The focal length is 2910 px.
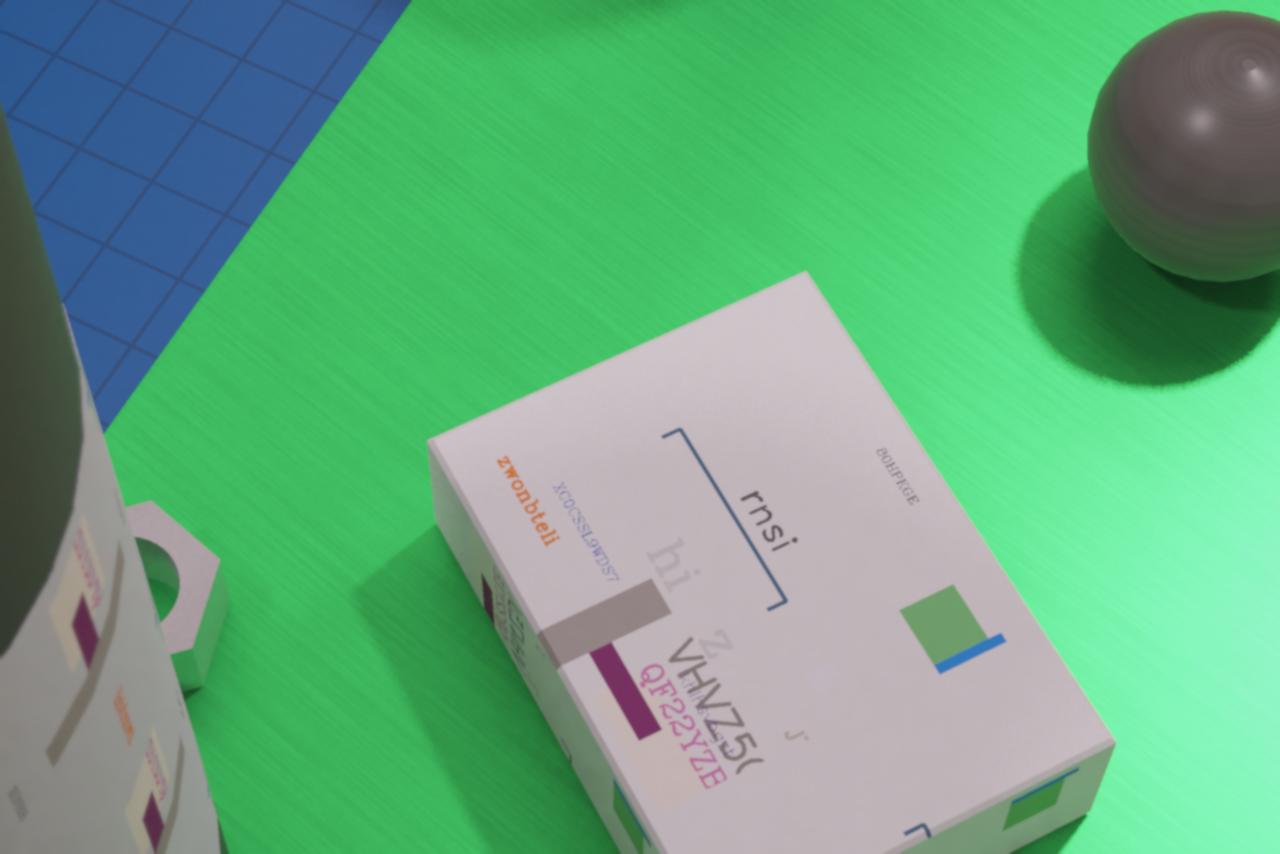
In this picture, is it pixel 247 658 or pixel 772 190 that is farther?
pixel 772 190

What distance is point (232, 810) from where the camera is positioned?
427 mm

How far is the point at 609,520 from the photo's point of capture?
42.1 centimetres

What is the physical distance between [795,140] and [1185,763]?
0.411 ft

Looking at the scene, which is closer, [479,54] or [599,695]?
[599,695]

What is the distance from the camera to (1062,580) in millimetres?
447

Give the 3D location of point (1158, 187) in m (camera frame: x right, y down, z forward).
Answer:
(0.080, -0.037, 0.446)

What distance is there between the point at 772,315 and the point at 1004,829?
0.277 ft

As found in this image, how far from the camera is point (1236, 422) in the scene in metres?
0.46

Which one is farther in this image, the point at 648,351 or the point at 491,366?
the point at 491,366

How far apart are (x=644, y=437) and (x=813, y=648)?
4.2cm

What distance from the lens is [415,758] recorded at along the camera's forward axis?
1.415 feet

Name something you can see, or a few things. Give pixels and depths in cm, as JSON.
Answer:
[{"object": "box", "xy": [763, 602], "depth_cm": 41.5}]

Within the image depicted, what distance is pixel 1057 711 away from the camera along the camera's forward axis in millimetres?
407

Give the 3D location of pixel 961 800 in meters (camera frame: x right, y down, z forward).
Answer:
(0.044, 0.051, 0.400)

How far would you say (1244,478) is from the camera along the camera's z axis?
456 millimetres

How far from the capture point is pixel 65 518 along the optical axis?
27.4cm
